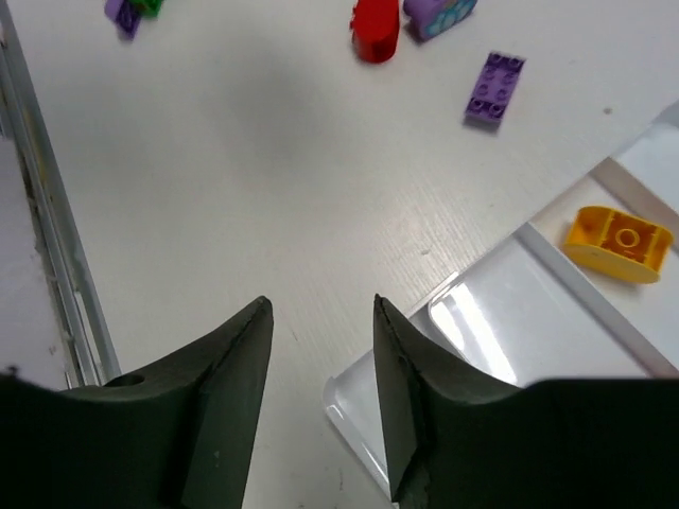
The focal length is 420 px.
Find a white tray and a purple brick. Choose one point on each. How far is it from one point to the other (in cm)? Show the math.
White tray: pixel (526, 315), depth ≈ 31.7 cm
Purple brick: pixel (495, 84), depth ≈ 35.1 cm
Offset across the image ≈ 19.3 cm
Depth offset = 35.1 - 31.7 = 3.4 cm
Distance = sqrt(offset across the image^2 + depth offset^2) = sqrt(19.3^2 + 3.4^2) = 19.6 cm
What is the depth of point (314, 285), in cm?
35.6
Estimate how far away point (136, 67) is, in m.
0.451
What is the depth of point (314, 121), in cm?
39.5
